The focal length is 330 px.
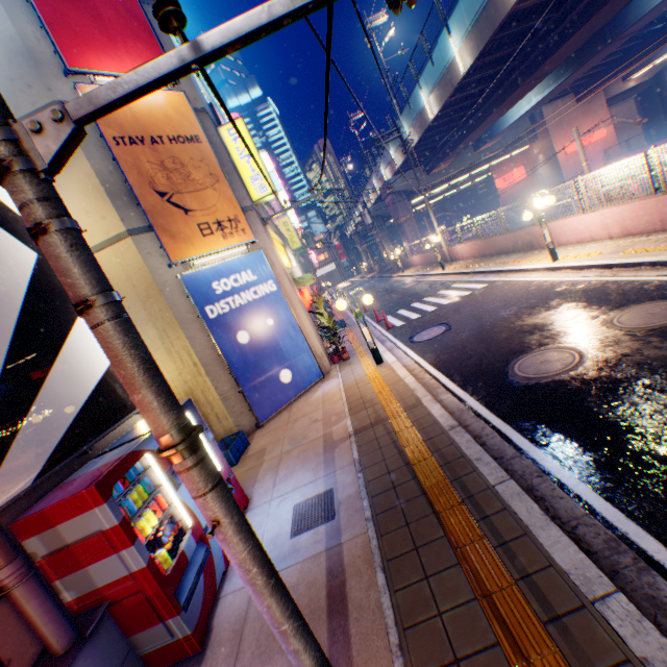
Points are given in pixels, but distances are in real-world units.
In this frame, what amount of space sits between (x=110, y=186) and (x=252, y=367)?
5.40m

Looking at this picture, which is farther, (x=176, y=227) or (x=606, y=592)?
(x=176, y=227)

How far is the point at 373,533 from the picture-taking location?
387 centimetres

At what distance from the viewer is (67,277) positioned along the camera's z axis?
1760 millimetres

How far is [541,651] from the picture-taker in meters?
2.26

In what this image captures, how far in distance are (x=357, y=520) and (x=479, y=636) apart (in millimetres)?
1854

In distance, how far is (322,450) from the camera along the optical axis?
6.27 meters

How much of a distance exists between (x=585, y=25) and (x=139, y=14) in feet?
58.0

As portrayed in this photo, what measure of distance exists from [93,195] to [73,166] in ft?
2.36

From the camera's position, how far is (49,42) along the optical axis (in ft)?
24.3

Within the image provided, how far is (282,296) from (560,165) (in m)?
39.6

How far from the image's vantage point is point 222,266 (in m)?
8.98

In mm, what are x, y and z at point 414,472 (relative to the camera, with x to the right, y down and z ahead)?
(1100, 1895, 4543)

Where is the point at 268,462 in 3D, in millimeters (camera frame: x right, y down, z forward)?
(-1336, 2640, 6840)

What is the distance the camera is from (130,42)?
8445 millimetres

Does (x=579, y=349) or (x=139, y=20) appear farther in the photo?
(x=139, y=20)

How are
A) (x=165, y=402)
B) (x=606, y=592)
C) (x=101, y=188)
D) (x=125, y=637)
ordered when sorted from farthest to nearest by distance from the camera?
(x=101, y=188), (x=125, y=637), (x=606, y=592), (x=165, y=402)

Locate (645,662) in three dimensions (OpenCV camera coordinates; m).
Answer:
(1.88, 1.98, 2.01)

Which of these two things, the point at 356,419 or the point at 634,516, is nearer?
the point at 634,516

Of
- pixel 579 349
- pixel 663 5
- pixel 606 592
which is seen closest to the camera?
pixel 606 592

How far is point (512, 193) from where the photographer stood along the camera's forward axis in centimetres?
4428

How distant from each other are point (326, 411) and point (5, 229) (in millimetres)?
6372

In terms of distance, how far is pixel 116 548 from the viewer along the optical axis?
318cm
